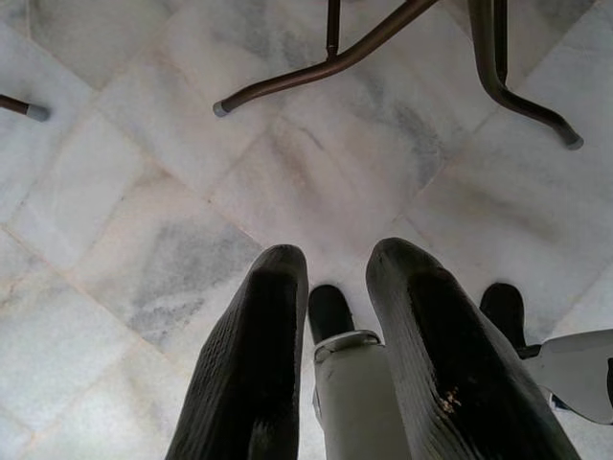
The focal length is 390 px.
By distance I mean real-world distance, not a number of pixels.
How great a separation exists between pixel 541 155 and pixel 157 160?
0.690 meters

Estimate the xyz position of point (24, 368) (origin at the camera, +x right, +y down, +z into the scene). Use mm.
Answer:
(-495, 239, 671)

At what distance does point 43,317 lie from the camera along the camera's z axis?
2.223 feet

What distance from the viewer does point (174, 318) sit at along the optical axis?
0.675 meters

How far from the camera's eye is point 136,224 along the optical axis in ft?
2.261

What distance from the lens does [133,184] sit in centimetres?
69.6

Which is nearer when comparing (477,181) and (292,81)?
(292,81)

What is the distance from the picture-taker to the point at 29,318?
67.8 centimetres

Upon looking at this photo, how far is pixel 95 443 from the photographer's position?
661 millimetres

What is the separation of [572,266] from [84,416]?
34.75 inches

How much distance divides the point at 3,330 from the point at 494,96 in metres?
0.877

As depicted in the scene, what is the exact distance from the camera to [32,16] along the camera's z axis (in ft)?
2.407

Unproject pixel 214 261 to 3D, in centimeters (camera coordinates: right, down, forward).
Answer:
(-16.9, 5.4, 68.2)

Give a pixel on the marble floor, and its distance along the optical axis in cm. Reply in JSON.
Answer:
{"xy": [125, 241], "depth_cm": 68.7}

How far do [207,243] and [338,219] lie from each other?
0.769 feet

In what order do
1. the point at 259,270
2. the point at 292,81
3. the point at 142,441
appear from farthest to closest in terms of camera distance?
the point at 142,441
the point at 292,81
the point at 259,270

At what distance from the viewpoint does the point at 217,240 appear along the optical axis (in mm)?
686

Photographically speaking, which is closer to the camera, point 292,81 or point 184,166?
point 292,81
